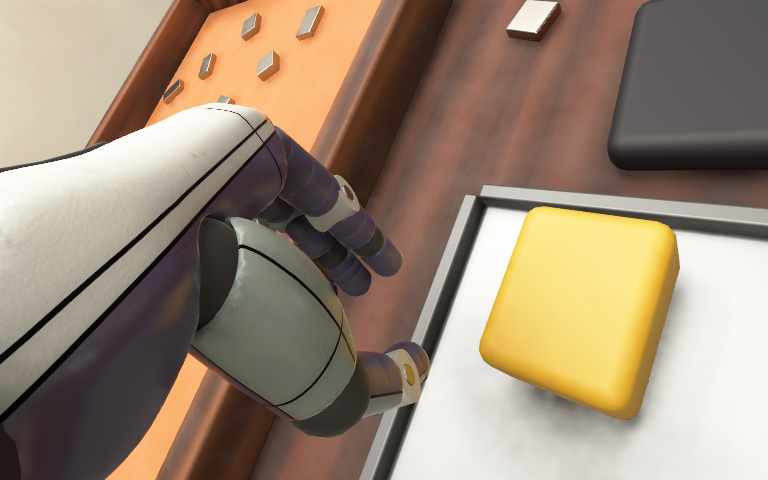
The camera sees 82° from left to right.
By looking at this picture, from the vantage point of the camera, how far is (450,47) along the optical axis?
0.387 metres

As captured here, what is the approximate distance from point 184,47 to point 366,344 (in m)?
0.670

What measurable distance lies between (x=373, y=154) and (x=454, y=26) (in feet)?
0.478

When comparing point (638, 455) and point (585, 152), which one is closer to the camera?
point (638, 455)

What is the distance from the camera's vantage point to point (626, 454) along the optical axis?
0.625 feet

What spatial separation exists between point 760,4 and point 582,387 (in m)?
0.219

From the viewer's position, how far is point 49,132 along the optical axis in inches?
55.18

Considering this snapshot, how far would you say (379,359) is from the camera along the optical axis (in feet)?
0.416

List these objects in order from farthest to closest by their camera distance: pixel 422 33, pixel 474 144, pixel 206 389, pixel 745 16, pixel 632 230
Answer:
pixel 422 33
pixel 474 144
pixel 206 389
pixel 745 16
pixel 632 230

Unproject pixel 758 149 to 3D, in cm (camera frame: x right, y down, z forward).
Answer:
(17.2, -4.2, 20.3)

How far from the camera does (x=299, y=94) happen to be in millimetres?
485

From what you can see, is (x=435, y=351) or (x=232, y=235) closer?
(x=232, y=235)

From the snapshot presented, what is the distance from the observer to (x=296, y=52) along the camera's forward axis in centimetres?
52.9

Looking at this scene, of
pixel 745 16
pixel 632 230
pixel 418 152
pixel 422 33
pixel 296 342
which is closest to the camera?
pixel 296 342

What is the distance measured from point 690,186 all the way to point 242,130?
234 millimetres

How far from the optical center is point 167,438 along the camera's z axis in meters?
0.375

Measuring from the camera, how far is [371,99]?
1.140ft

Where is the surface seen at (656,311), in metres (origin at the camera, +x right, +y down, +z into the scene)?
(0.102, 0.027, 0.166)

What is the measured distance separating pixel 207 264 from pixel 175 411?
370mm

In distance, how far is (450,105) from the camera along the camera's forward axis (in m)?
0.358

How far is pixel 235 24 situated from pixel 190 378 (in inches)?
21.12

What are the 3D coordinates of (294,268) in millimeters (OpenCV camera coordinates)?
(-18, 6, 88)
